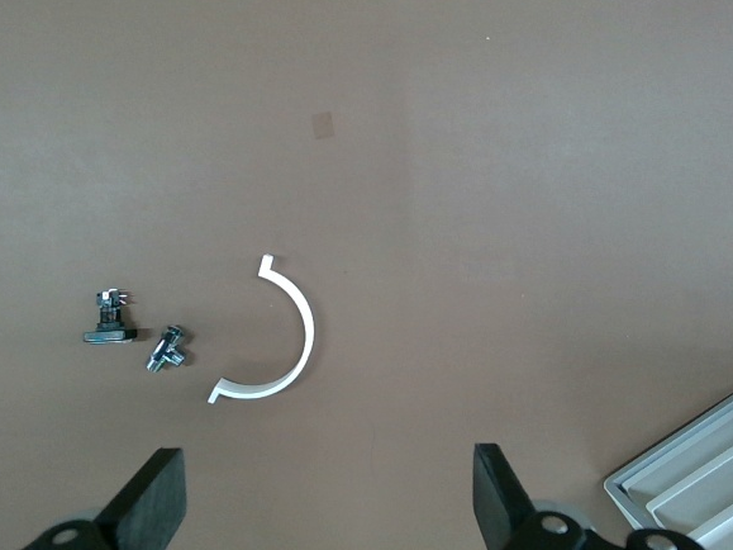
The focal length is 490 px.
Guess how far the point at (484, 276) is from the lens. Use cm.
59.9 cm.
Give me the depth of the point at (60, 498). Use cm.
63.7 cm.
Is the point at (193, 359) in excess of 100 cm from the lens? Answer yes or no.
No.
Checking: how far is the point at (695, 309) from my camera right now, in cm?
60.2 cm.
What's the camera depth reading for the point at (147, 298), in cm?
60.4 cm.
